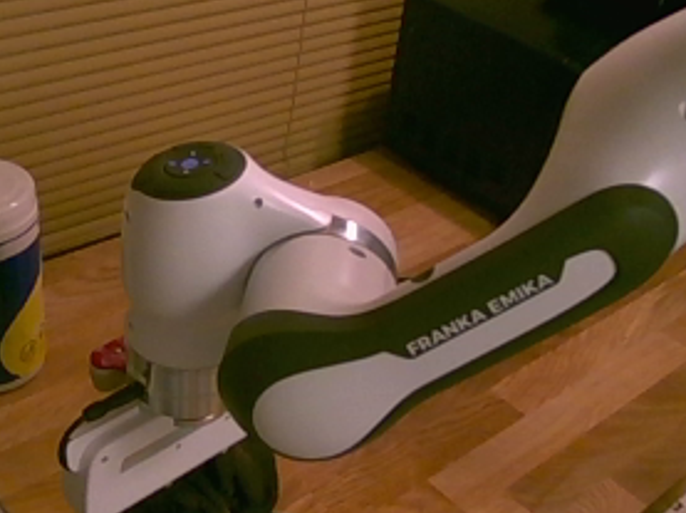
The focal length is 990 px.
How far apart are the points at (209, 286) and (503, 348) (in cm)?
18.3
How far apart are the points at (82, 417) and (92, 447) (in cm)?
2.2
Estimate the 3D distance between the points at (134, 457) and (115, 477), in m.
0.019
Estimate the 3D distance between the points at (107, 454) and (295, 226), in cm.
20.3
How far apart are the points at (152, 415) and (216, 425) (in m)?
0.069
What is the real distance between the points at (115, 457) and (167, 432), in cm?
4.5
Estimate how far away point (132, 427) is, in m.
0.665
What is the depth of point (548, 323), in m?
0.508
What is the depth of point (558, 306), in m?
0.503
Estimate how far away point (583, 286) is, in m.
0.498
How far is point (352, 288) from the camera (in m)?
0.565
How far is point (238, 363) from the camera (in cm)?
54.3
